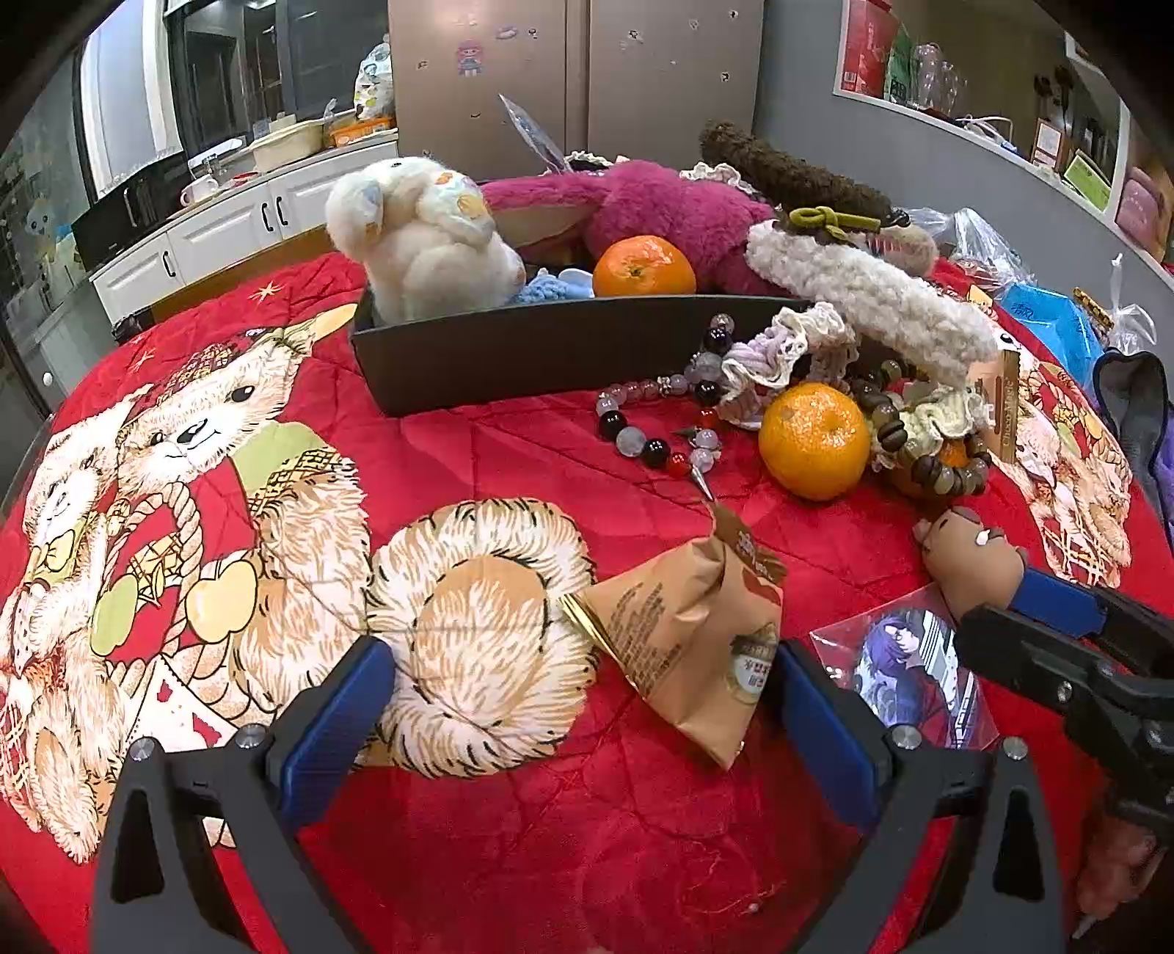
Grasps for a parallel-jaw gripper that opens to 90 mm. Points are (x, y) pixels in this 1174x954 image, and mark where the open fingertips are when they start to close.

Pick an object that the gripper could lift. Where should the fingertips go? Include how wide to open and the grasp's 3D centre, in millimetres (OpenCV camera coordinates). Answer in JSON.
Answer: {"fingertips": [[542, 622], [828, 644]], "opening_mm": 72, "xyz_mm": [28, 31, 100]}

